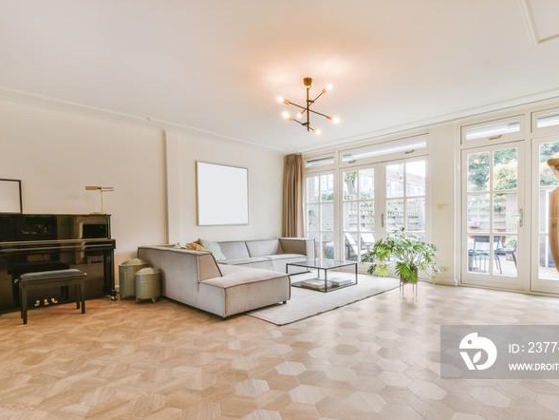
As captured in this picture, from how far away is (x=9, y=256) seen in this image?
11.7ft

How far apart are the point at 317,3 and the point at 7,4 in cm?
216

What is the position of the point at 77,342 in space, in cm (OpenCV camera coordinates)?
(-176, 116, 270)

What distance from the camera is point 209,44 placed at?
2.66 meters

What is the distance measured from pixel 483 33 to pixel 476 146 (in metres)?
2.48

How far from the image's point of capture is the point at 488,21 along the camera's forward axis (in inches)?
92.0

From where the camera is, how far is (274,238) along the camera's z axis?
22.6 feet

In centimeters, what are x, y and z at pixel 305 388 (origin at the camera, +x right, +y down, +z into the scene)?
(16, 111, 187)

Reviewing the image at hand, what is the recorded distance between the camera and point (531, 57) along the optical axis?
2.85 metres

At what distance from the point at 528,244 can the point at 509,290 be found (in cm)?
70

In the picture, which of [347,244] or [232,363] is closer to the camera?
[232,363]

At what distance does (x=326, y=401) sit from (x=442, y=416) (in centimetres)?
62

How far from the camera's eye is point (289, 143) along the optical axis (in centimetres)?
617

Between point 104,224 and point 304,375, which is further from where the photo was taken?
point 104,224

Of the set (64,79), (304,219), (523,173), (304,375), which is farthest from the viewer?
(304,219)

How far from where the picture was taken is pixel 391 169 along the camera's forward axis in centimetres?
549

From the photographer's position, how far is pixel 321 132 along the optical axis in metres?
5.36

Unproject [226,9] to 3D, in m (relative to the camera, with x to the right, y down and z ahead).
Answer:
(-0.38, -1.45, 2.23)

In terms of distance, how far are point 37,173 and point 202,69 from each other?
2697 millimetres

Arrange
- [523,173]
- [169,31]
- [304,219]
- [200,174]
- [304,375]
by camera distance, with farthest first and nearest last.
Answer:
[304,219]
[200,174]
[523,173]
[169,31]
[304,375]

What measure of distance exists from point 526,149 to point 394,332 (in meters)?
3.36

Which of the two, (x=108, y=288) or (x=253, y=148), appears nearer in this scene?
(x=108, y=288)

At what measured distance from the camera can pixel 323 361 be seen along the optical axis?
2222 mm
